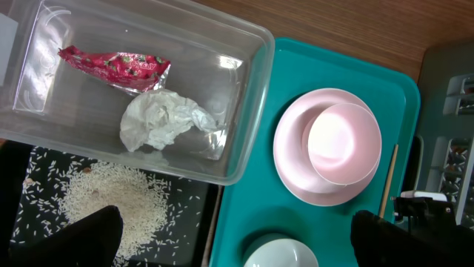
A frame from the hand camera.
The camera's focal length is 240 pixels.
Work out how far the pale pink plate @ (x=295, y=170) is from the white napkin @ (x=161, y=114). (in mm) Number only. 220
